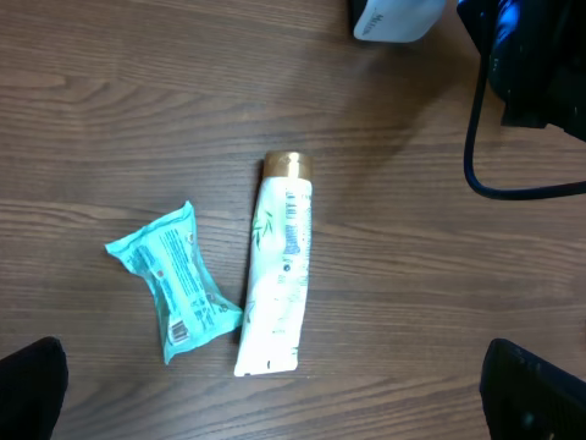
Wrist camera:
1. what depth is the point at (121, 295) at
About 14.2 inches.
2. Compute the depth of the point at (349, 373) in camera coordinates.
About 16.4 inches.
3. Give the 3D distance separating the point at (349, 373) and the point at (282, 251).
About 6.2 inches.
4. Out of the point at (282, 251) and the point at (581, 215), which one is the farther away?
The point at (581, 215).
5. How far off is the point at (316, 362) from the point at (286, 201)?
About 6.7 inches.
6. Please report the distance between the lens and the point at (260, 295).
About 14.3 inches.
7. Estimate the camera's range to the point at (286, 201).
About 14.5 inches.
